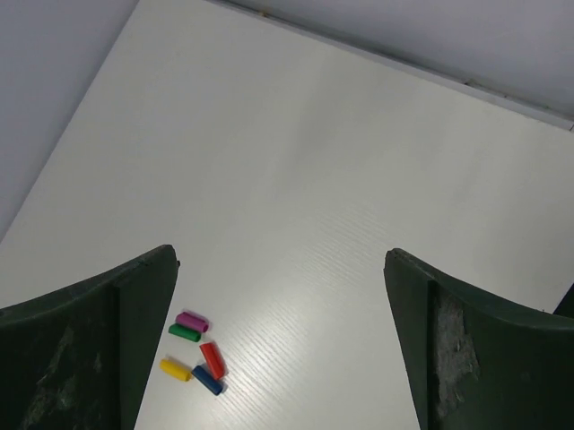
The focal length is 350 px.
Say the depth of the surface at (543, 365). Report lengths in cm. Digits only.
5.7
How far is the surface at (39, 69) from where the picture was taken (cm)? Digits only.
52.8
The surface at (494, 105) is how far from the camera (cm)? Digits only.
33.1
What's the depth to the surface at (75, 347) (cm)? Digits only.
8.1
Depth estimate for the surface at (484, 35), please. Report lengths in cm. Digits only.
32.5
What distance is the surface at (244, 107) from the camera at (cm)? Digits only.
44.5
